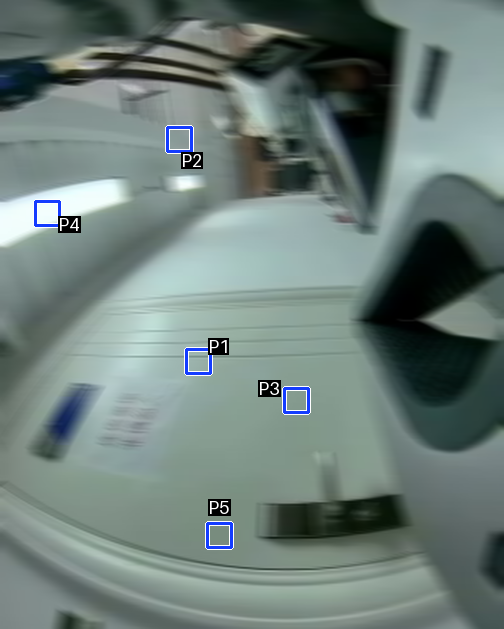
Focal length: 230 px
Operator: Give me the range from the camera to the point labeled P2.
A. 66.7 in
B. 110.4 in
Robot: B
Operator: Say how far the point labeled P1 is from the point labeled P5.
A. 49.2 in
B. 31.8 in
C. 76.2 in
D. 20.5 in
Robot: D
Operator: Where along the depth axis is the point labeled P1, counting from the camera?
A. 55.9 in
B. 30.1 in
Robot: B
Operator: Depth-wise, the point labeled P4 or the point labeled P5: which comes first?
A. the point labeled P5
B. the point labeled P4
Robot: A
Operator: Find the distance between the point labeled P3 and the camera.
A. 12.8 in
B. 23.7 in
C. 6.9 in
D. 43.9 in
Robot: B
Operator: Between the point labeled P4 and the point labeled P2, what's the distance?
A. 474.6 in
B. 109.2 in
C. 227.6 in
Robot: B
